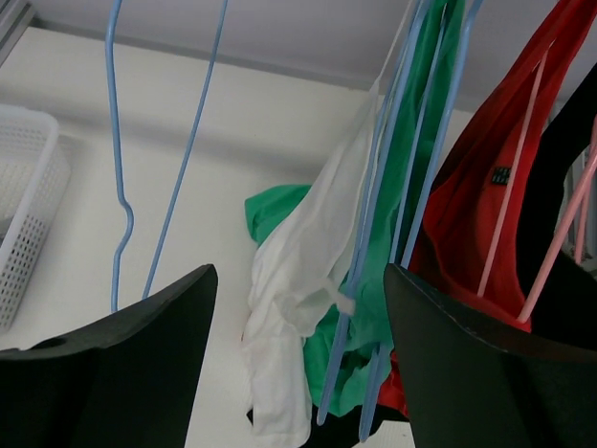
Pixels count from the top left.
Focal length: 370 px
Would you say the surface at 119,136 or the surface at 381,280 is farther from the camera?
(A) the surface at 119,136
(B) the surface at 381,280

(A) the surface at 119,136

the surface at 254,411 or the surface at 475,64 nearer to camera
(A) the surface at 475,64
(B) the surface at 254,411

(B) the surface at 254,411

Is the surface at 477,210 or the surface at 262,190 the nearer one?
(A) the surface at 477,210
(B) the surface at 262,190

(A) the surface at 477,210

Find the distance between the surface at 255,238 and the camera.
(A) 117.1 cm
(B) 55.5 cm

(B) 55.5 cm

Distance between the surface at 381,280 and the surface at 477,210 please
(A) 2.5 cm
(B) 4.6 cm
(C) 15.9 cm
(D) 8.6 cm

(C) 15.9 cm

